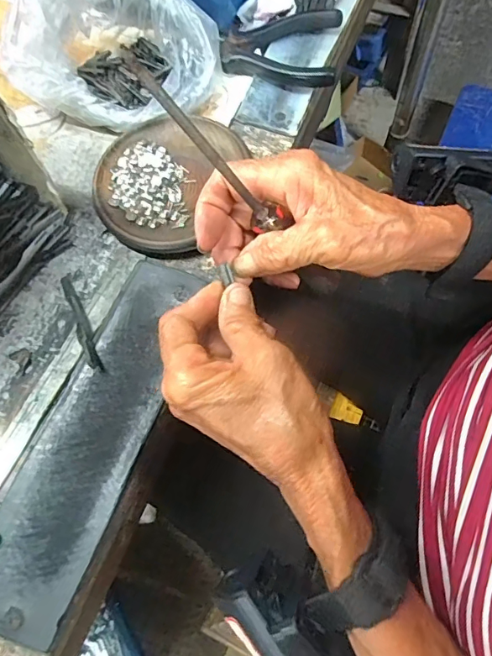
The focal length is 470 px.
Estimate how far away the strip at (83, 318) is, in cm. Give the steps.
Edges: (67, 276), (96, 369)
Real size ≈ 6.3 cm
Apparent size = √((96 − 67)² + (369 − 276)²) = 97 px
Depth = focal length × real size ÷ apparent size = 470 × 6.3 ÷ 97 = 30.5 cm
